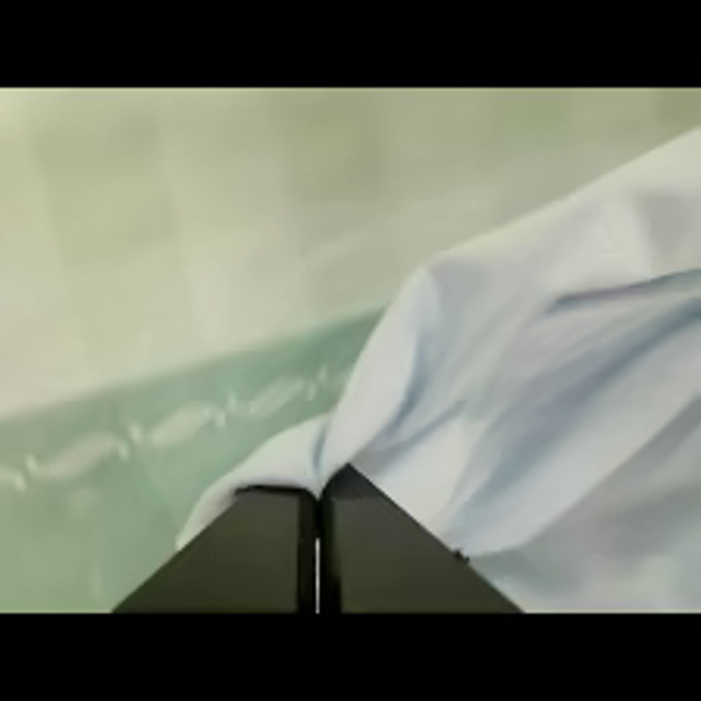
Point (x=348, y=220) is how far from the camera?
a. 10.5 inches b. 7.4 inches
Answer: a. 10.5 inches
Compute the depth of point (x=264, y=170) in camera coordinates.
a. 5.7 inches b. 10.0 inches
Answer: b. 10.0 inches
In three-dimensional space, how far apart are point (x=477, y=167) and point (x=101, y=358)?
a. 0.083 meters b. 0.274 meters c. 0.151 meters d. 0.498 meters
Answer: c. 0.151 meters
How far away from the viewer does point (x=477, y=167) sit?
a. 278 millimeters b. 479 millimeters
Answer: a. 278 millimeters
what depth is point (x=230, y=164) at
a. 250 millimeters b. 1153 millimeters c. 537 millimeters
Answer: a. 250 millimeters
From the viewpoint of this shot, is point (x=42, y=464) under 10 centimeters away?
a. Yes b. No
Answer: b. No
